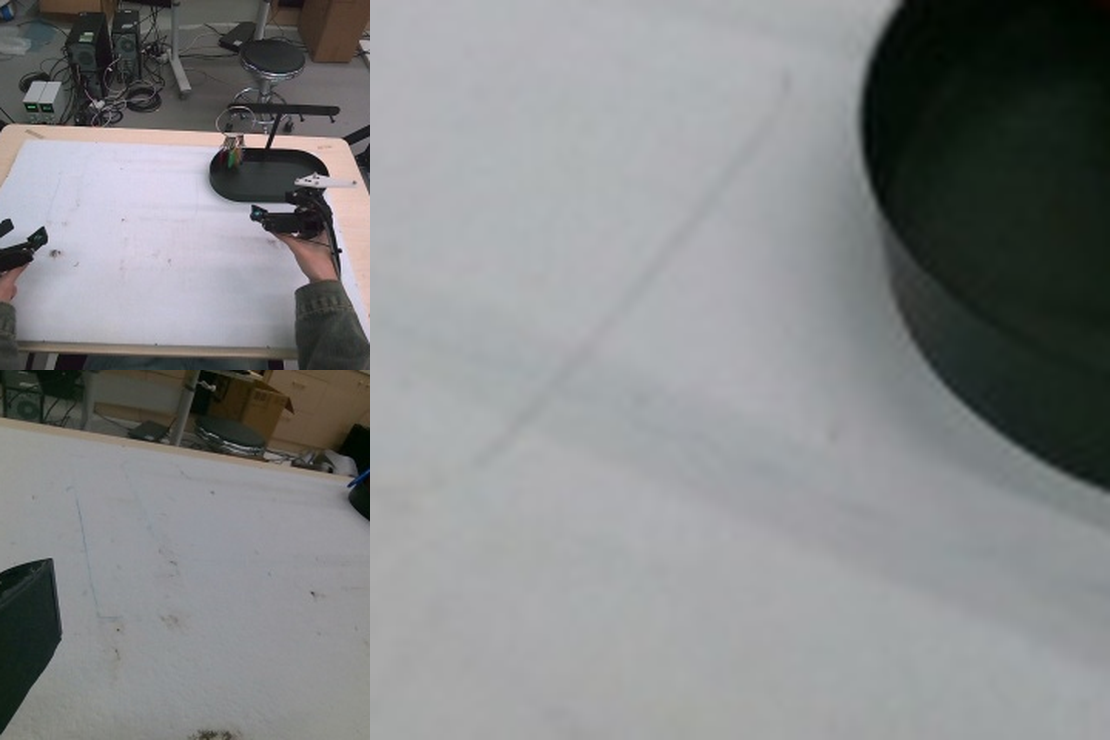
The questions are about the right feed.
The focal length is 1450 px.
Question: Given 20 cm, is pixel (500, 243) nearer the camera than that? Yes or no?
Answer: No

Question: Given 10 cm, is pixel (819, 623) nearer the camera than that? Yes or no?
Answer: No

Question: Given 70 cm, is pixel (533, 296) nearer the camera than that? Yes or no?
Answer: Yes

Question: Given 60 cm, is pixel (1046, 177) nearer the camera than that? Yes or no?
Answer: Yes

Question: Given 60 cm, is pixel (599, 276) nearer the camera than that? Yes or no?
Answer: Yes

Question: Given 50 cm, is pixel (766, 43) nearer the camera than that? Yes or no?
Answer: Yes

